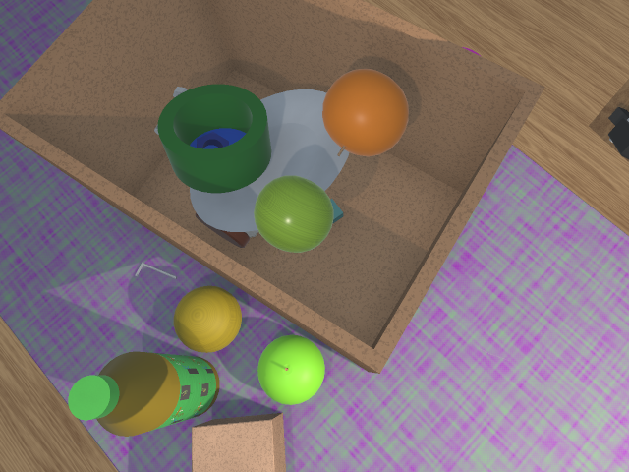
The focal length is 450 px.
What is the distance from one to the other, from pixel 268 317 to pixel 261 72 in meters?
0.32

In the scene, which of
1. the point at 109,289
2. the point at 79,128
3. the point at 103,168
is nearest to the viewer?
the point at 79,128

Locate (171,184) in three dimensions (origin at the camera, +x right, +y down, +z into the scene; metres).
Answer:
(-0.186, -0.067, 0.598)

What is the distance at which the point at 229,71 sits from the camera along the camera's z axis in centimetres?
63.3

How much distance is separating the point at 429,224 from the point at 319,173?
185mm

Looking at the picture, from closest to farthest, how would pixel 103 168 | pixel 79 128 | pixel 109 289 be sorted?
pixel 79 128
pixel 103 168
pixel 109 289

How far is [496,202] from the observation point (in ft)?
1.83

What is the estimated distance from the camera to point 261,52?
0.55 meters

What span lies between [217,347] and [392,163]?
310mm

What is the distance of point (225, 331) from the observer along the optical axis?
1.585 feet

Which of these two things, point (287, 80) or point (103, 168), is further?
point (287, 80)

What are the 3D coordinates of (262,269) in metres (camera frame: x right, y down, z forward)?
(-0.063, 0.042, 0.555)

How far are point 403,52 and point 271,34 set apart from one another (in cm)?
17.4

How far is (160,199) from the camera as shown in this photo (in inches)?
23.34

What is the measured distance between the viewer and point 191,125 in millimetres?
482

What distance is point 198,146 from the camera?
471 millimetres

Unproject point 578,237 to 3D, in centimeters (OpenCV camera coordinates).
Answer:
(32.2, 0.2, 53.8)

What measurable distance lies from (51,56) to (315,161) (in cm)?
24.9

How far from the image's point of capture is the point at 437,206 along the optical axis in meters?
0.56

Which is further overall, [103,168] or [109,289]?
[109,289]

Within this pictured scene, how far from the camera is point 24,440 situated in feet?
4.26

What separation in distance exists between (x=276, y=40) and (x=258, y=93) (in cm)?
12.4

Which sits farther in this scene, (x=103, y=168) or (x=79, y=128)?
(x=103, y=168)
